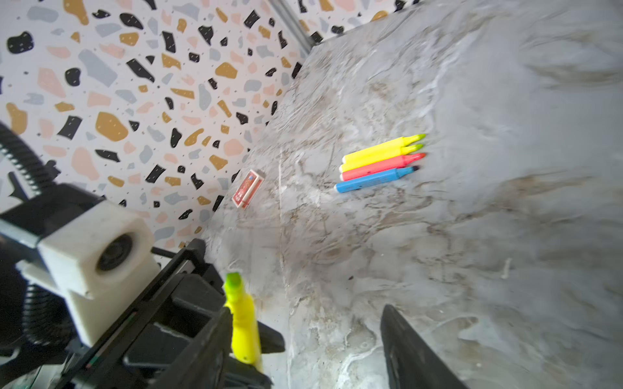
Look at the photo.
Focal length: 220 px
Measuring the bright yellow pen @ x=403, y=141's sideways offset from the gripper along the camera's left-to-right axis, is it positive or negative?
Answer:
Positive.
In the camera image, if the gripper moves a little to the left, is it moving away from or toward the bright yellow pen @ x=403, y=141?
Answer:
Away from.
